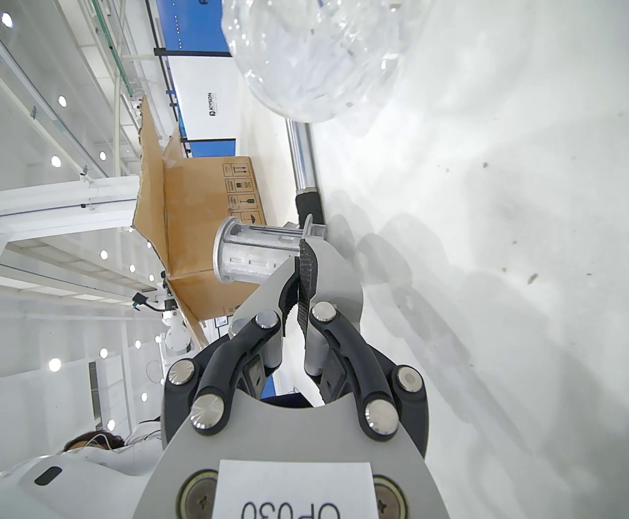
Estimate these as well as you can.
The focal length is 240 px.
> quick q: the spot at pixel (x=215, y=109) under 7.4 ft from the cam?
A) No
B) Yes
A
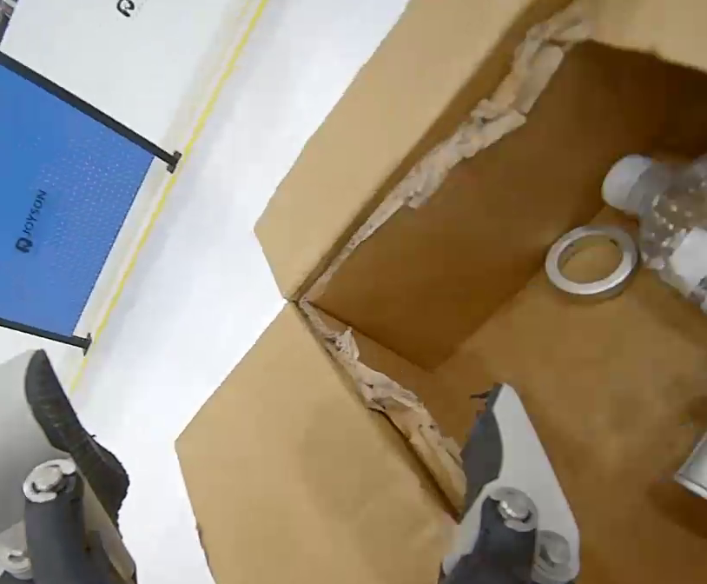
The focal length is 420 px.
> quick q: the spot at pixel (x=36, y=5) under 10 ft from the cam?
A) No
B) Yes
B
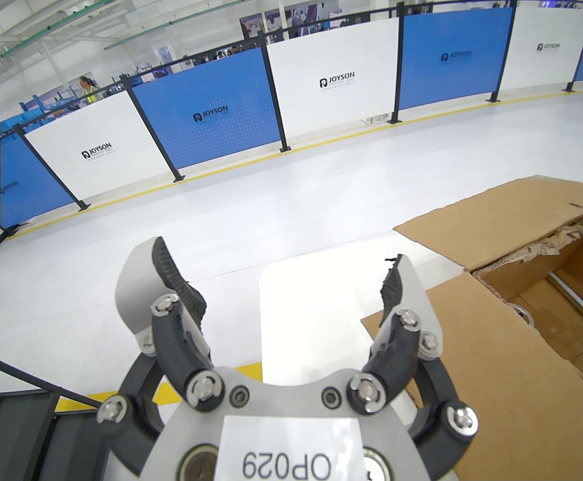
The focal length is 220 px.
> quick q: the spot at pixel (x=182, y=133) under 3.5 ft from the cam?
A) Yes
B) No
B
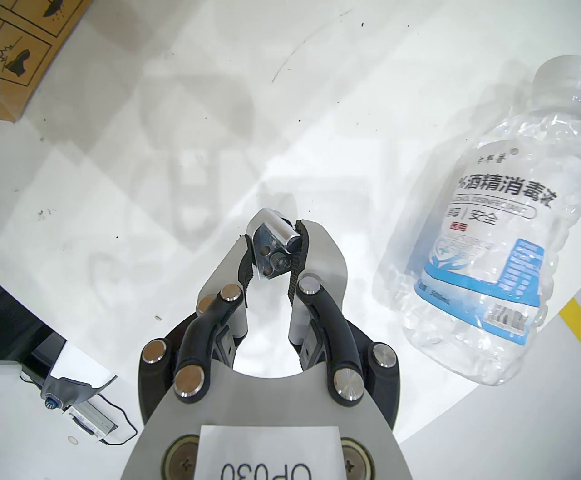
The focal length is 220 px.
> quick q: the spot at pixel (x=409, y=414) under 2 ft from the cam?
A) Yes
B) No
B
